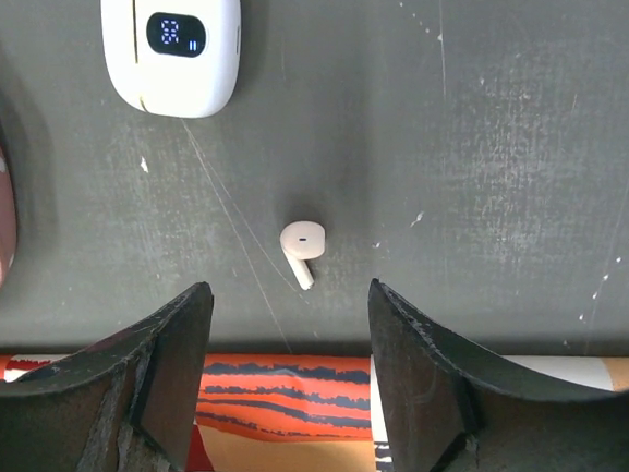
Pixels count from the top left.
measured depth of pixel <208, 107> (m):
0.144
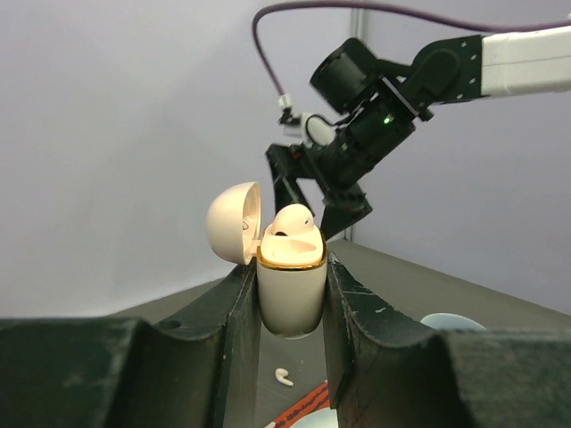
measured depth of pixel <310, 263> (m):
0.117
